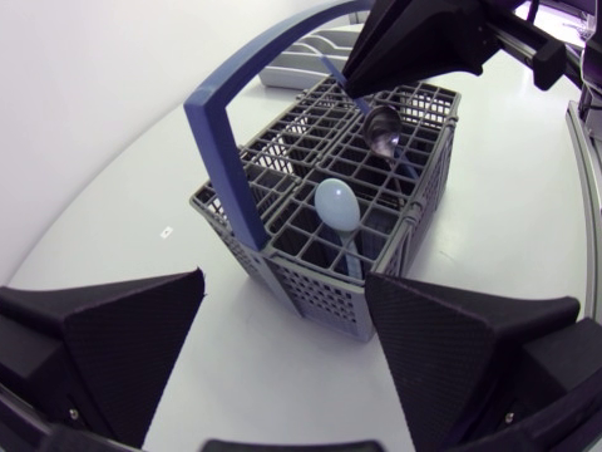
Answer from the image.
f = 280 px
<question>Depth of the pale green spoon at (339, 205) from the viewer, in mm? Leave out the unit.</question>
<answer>135</answer>
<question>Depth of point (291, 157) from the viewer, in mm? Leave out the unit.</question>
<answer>214</answer>
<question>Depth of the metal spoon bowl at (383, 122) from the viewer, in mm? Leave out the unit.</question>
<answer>168</answer>
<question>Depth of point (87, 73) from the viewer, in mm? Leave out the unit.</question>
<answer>436</answer>
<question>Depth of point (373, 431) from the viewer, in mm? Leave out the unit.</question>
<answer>176</answer>
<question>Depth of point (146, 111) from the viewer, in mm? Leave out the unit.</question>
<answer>606</answer>
